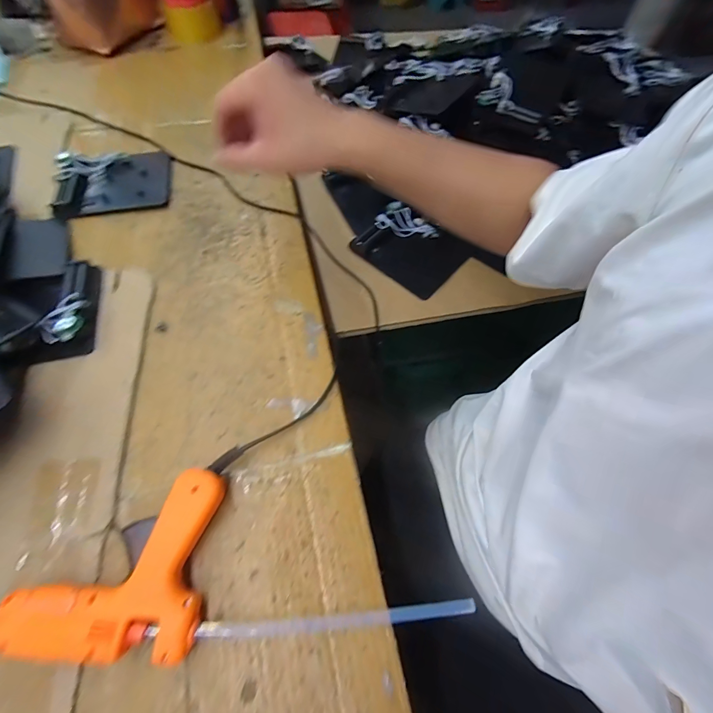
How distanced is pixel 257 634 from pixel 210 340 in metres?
0.243

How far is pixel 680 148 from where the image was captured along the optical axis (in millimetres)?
162

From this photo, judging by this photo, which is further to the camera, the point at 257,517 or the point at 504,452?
the point at 504,452

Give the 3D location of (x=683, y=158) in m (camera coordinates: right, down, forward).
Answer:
(0.150, -0.091, 0.162)

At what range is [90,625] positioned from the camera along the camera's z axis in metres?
0.214

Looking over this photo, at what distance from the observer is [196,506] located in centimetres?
25.4

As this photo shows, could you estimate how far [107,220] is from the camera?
0.421m

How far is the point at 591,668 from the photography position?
0.872 feet

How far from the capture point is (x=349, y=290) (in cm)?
42.8

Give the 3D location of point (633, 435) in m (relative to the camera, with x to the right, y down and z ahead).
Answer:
(0.136, 0.039, 0.173)

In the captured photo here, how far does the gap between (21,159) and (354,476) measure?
23.10 inches

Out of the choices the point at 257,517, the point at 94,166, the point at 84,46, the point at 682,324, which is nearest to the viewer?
the point at 682,324

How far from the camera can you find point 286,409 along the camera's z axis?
316mm

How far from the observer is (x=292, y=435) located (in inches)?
12.01

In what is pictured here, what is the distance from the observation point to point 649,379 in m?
0.163

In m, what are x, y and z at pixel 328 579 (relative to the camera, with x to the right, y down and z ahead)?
(-0.021, 0.162, 0.256)

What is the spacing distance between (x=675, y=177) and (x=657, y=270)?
1.81 inches

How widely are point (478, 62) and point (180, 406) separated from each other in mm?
712

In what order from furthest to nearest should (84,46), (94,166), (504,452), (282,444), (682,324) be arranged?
(84,46) → (94,166) → (504,452) → (282,444) → (682,324)

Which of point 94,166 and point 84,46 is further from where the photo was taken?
point 84,46

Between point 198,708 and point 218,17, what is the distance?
1.020 metres

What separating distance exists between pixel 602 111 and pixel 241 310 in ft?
2.062

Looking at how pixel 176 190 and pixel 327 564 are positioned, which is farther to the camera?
pixel 176 190
